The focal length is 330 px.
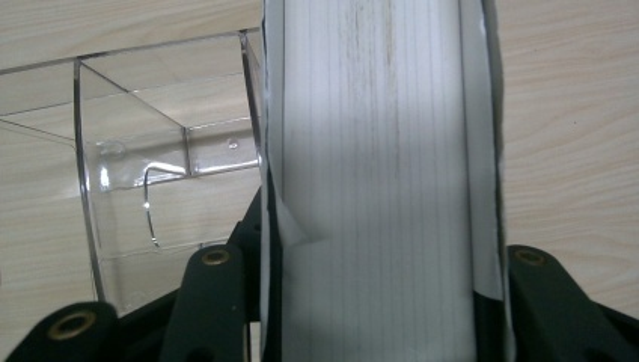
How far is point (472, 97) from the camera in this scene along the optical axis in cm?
6.7

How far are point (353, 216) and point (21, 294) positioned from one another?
1.075 ft

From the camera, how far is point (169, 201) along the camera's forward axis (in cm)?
27.1

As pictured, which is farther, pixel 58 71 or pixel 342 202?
pixel 58 71

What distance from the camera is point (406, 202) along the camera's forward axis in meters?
0.068

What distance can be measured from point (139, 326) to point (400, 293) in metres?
0.053

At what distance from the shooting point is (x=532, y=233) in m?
0.270

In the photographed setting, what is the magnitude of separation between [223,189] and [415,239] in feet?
0.747

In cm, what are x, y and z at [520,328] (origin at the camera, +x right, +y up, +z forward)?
(3.8, -2.7, 6.1)

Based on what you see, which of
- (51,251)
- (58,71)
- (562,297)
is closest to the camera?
(562,297)

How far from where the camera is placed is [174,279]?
10.51 inches

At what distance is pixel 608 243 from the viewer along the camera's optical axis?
270mm

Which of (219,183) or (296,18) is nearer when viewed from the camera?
(296,18)

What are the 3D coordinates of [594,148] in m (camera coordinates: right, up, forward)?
(0.233, 0.028, 0.275)

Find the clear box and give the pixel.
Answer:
[151,165]

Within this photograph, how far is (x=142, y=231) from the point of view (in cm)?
26.9

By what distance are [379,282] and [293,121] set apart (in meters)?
0.038

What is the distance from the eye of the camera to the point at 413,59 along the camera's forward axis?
6.9 cm
